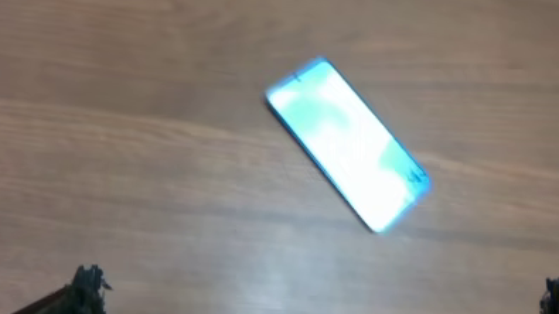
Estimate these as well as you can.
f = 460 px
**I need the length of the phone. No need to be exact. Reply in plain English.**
around 162mm

